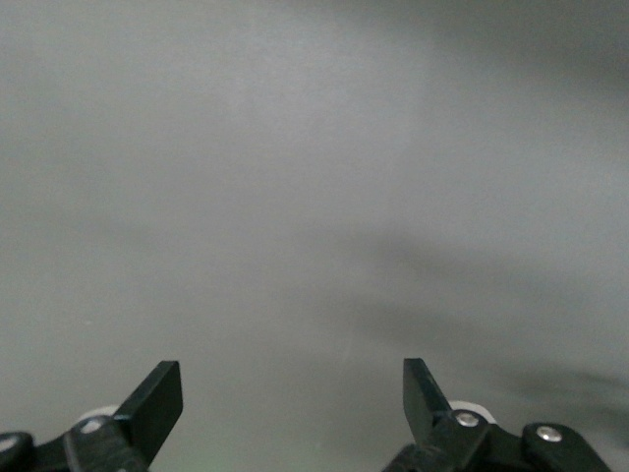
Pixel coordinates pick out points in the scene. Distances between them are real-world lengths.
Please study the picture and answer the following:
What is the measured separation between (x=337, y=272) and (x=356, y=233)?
58mm

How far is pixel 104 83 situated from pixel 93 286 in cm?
27.9

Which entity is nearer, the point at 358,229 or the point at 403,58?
the point at 403,58

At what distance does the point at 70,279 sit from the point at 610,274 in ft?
2.367

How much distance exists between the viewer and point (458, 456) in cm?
8.9

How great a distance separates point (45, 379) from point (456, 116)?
0.710 m

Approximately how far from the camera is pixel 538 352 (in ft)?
1.627

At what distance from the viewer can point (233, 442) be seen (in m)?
0.587

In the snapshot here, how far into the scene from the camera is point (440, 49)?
42.0 centimetres

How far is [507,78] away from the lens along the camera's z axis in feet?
1.378

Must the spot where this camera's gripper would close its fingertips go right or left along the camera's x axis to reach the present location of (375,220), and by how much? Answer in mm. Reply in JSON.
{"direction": "right", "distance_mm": 83}

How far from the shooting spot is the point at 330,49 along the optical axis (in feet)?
1.421

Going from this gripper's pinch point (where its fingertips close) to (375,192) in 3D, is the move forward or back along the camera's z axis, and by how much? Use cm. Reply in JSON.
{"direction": "forward", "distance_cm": 30.3}

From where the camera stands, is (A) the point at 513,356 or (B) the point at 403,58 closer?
(B) the point at 403,58

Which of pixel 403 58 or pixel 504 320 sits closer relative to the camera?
pixel 403 58

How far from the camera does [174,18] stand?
443mm

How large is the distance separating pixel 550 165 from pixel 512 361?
0.256 m

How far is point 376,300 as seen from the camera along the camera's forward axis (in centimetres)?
50.2

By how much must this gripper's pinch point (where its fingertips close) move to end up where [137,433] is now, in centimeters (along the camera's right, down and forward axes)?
(-4.5, -0.3, -4.8)

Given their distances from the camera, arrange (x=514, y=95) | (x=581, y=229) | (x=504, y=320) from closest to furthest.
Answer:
1. (x=514, y=95)
2. (x=581, y=229)
3. (x=504, y=320)

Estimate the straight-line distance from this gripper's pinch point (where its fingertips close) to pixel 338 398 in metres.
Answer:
0.419

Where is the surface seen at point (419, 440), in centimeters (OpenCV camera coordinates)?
(3.5, 6.9, 13.1)

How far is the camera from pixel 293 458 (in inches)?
22.92

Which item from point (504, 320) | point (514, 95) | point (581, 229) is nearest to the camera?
point (514, 95)

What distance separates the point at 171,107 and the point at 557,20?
0.447m

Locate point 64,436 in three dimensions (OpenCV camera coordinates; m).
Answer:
(-0.070, 0.054, 0.104)

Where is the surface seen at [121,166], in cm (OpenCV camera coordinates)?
(-25.7, -9.6, 49.6)
